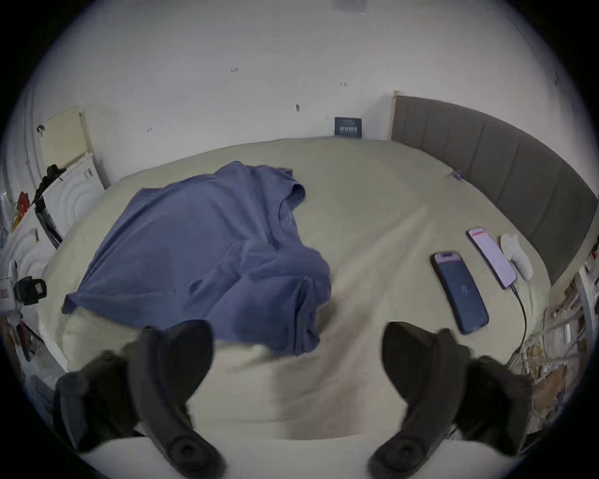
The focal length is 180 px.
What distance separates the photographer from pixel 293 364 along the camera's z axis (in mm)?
159

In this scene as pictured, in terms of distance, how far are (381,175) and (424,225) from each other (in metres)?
0.225

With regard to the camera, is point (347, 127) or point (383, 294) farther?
point (347, 127)

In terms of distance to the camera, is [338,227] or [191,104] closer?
[338,227]

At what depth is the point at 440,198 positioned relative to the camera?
1.181ft

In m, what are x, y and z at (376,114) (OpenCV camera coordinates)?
(0.485, -0.794, 0.870)

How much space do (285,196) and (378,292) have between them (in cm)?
24.9

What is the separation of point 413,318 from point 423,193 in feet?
1.135

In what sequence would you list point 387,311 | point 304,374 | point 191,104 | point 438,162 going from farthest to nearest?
point 191,104
point 438,162
point 387,311
point 304,374

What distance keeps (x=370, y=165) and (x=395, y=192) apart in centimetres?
18.7

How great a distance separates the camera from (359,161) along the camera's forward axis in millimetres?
552

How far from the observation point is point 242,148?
0.807 metres

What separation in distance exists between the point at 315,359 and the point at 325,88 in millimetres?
1167

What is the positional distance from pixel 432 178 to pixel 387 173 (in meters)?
0.158

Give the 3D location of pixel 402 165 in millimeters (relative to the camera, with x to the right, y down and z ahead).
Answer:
(353, -255, 509)

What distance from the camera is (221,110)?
0.779 meters

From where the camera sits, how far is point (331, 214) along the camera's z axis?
1.108 ft

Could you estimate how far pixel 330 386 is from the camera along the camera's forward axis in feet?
0.459

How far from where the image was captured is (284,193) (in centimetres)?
35.6

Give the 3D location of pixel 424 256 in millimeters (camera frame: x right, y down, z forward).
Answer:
(210, 28, 252)

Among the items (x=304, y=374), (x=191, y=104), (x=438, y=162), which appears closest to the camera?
(x=304, y=374)

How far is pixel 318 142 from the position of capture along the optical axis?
2.568 ft

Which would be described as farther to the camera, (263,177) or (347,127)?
(347,127)
